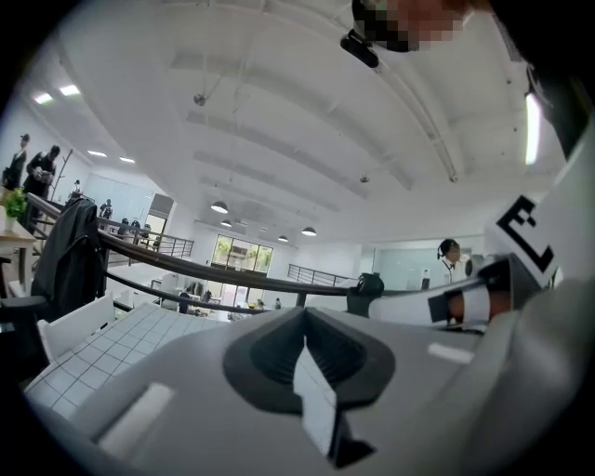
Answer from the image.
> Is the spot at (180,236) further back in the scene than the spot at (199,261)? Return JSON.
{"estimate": false}
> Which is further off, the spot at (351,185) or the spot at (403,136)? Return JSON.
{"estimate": "spot at (351,185)"}
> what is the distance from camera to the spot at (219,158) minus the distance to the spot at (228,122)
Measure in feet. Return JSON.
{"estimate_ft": 3.6}
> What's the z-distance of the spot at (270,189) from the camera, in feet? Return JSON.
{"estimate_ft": 14.8}
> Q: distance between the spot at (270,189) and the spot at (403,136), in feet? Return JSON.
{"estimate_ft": 12.8}
